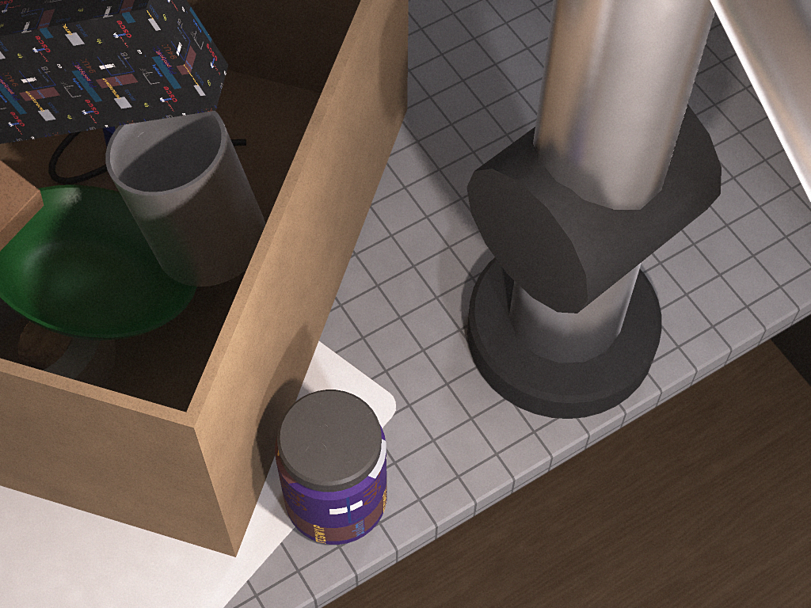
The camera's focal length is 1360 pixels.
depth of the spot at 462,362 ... 1010 millimetres.
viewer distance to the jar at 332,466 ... 849 millimetres.
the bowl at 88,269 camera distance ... 985 millimetres.
